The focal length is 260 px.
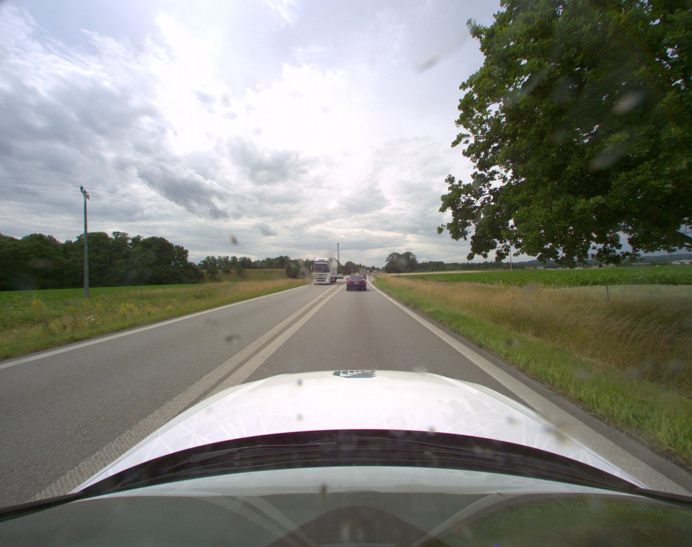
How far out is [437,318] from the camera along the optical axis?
27.3 ft

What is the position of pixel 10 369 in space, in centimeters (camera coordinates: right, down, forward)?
(-567, 160, 431)

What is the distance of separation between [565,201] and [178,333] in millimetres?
9058

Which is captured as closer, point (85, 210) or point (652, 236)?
point (652, 236)

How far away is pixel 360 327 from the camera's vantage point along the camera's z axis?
278 inches

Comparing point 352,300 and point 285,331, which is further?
point 352,300

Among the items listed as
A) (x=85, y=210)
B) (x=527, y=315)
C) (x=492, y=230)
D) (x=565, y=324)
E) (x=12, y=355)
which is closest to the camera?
(x=12, y=355)

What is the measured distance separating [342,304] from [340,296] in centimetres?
485

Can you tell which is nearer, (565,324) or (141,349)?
(141,349)

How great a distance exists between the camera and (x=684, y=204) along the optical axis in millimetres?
6369

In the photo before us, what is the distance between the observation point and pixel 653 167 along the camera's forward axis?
144 inches

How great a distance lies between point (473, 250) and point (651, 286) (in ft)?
56.5

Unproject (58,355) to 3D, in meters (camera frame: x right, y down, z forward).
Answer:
(-5.71, 1.60, 5.05)

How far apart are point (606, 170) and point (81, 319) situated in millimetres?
16787

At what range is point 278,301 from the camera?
14670mm

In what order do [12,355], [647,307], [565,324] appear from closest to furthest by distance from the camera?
[12,355], [565,324], [647,307]

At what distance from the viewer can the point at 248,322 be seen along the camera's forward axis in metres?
8.24

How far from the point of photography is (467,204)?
9267mm

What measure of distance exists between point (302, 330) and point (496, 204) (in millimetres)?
6723

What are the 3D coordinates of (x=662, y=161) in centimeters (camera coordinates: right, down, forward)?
(421, -146, 350)

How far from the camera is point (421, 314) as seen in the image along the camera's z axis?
934 centimetres

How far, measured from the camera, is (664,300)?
10.1 meters

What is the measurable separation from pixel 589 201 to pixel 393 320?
17.8 feet
